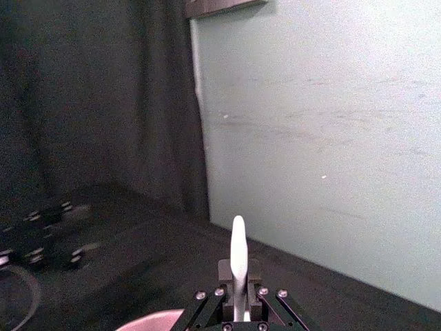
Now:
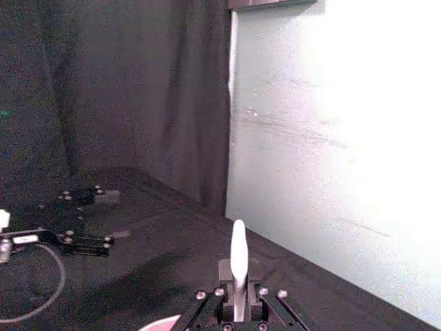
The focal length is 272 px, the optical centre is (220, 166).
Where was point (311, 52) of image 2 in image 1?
[269, 51]
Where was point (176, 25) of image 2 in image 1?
[138, 38]
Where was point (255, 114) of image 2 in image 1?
[225, 116]
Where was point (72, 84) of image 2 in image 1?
[38, 106]
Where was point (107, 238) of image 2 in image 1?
[76, 252]
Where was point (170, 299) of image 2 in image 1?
[149, 303]
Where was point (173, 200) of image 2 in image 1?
[151, 208]
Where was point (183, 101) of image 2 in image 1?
[154, 111]
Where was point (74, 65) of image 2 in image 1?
[38, 86]
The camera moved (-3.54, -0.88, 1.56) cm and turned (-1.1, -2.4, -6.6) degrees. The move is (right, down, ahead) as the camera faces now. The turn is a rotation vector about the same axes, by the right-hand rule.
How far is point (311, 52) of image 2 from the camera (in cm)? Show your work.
Same point in image 1: (269, 51)
Lens distortion: small
Without the rotation = (269, 51) rotated by (1.1, 2.4, 6.6) degrees = (295, 51)
Shift in x = 295 - 311 = -16 px
Pixels from centre = 295 - 220 = 75 px
Depth = (focal length · move right - pixels from centre · move ahead) / shift = (272 · (-3.54) - 75 · 1.56) / (-16) = (-962.88 - 117) / (-16) = -1079.88 / (-16) = 67.5 cm
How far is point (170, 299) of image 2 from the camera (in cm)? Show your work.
Same point in image 1: (149, 303)
Lens distortion: small
Without the rotation = (149, 303) rotated by (1.1, 2.4, 6.6) degrees = (147, 287)
Shift in x = 147 - 170 = -23 px
Pixels from centre = 147 - 220 = -73 px
Depth = (focal length · move right - pixels from centre · move ahead) / shift = (272 · (-3.54) - (-73) · 1.56) / (-23) = (-962.88 - (-113.88)) / (-23) = -849 / (-23) = 36.9 cm
